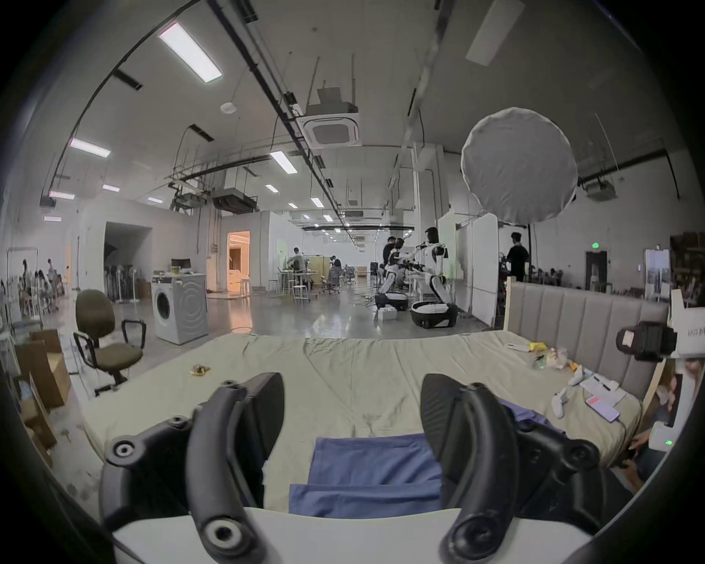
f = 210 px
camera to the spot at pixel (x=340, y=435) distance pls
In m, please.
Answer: 0.45
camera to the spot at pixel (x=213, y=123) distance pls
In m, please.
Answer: 4.01
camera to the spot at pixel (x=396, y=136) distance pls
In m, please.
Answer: 5.56
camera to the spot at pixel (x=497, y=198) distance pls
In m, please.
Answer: 1.17
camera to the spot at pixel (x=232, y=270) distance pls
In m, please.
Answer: 7.13
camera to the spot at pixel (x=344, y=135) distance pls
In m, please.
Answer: 3.10
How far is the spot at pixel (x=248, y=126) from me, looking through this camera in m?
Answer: 4.55
